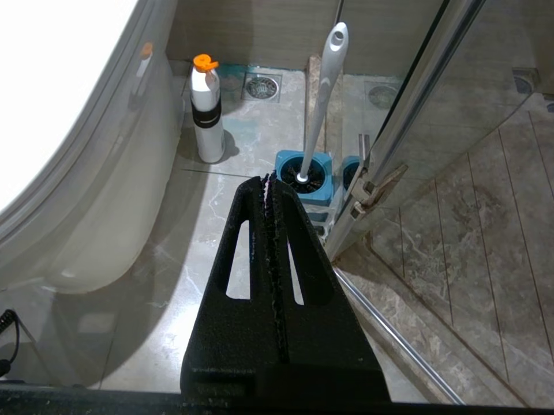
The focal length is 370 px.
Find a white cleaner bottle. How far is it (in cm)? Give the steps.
Location: (203, 78)
Edges: (192, 109), (221, 107)
Size in pixels = √((221 − 192)² + (109 − 107)²) = 29 px
Real size ≈ 5.4 cm
Distance = focal length × real size / size in pixels = 370 × 5.4 / 29 = 68.9 cm
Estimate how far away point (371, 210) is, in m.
0.497
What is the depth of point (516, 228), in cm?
71.8
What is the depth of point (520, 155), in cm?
80.2
